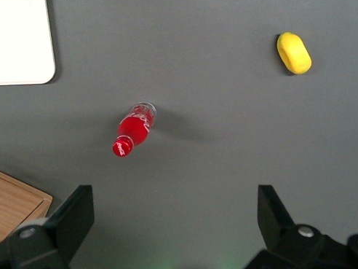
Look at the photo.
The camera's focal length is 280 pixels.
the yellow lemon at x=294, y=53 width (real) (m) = 0.052
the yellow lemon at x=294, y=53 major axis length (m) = 0.086
